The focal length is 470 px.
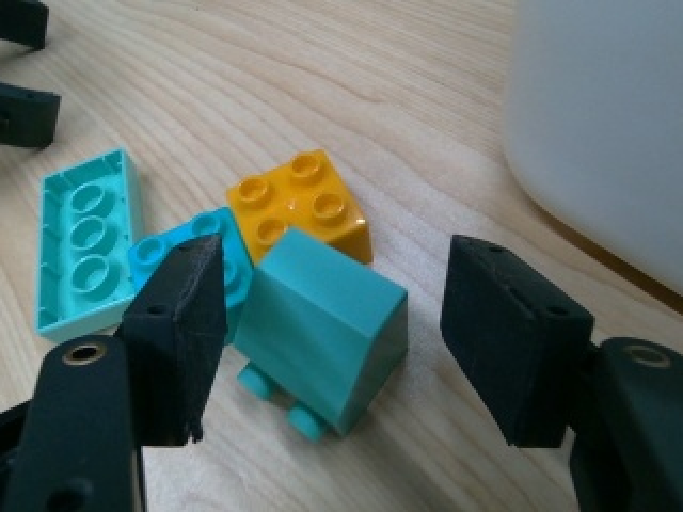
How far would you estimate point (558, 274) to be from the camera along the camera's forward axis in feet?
0.415

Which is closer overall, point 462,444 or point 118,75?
point 462,444

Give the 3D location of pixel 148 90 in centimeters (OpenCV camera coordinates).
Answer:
(-8.5, -7.3, 19.6)

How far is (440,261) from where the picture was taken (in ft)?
0.437

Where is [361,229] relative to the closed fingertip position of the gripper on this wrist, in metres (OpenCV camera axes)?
(0.007, -0.013, 0.008)

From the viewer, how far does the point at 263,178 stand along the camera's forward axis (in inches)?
4.98

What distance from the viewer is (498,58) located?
0.568 feet

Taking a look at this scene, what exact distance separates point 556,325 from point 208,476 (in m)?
0.087

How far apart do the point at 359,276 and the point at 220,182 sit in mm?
84

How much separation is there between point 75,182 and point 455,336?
0.463 ft

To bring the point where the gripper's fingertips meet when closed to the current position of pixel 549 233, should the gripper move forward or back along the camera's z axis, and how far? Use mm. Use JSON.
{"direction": "forward", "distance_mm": 20}

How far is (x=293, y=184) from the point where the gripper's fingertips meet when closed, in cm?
3.3

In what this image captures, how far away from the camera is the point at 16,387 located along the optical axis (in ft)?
0.425

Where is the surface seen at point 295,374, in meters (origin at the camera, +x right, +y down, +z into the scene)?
(-0.010, 0.026, 0.102)

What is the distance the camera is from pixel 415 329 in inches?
4.87

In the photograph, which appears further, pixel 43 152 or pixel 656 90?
pixel 43 152

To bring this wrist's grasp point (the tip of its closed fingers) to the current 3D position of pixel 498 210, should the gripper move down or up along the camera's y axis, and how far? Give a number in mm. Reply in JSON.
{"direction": "up", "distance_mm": 20}

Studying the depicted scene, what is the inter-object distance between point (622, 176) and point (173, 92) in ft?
0.548

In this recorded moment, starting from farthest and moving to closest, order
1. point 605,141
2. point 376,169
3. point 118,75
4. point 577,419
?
point 118,75, point 376,169, point 605,141, point 577,419

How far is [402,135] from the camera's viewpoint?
0.160 metres

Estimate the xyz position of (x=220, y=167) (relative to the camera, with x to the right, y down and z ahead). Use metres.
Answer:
(-0.044, -0.032, 0.165)

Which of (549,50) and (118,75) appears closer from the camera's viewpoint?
(549,50)

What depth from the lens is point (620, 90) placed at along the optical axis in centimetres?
8.6

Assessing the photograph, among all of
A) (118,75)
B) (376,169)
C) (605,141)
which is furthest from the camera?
(118,75)

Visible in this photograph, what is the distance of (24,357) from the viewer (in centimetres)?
13.4

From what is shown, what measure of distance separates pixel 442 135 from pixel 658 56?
82mm
